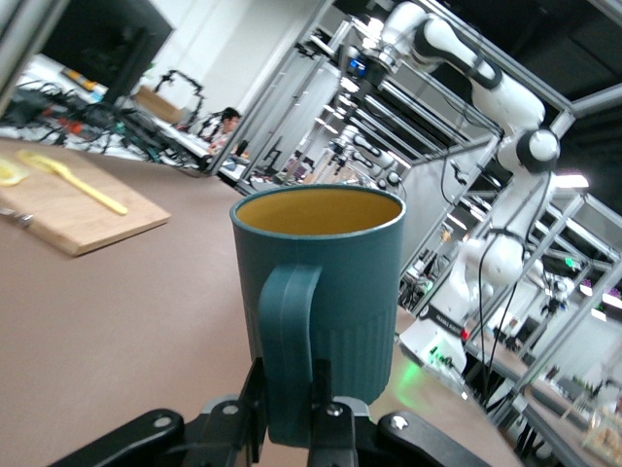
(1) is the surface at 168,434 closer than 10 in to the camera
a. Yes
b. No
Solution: a. Yes
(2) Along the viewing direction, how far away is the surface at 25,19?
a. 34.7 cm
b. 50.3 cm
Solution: b. 50.3 cm
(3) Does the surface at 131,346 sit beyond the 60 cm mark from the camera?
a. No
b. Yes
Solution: a. No
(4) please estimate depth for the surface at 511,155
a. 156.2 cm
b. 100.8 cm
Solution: b. 100.8 cm
